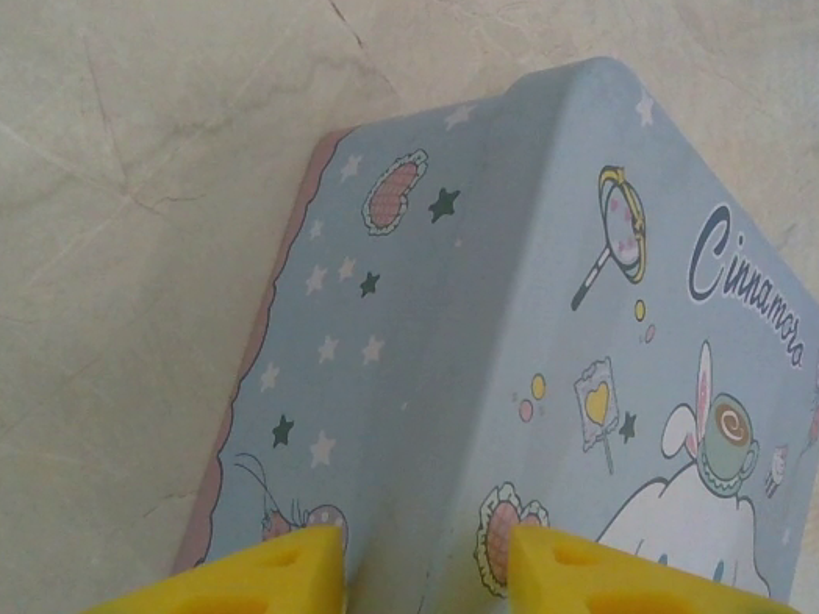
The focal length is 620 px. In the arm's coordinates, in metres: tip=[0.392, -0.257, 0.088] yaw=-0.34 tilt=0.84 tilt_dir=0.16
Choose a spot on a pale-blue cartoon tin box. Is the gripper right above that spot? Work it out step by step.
Pale-blue cartoon tin box: pixel (529, 322)
Where the gripper would land: (426, 557)
Error right in the image ≈ 0.009 m
Error up in the image ≈ 0.036 m
Image right, in the arm's axes = (cos(yaw), sin(yaw)) = (cos(-0.34), sin(-0.34)) = (0.943, -0.333)
Image up, in the arm's axes = (-sin(yaw), cos(yaw)) = (0.333, 0.943)
Move = error right × image right + error up × image up = 0.009 × (0.943, -0.333) + 0.036 × (0.333, 0.943) = (0.020, 0.031) m
New position = tip + move = (0.392, -0.257) + (0.020, 0.031) = (0.412, -0.226) m
Distance to move = √(0.020² + 0.031²) = 0.037 m
Lined up (within 0.02 m)? 0.037 ≥ 0.02, so no
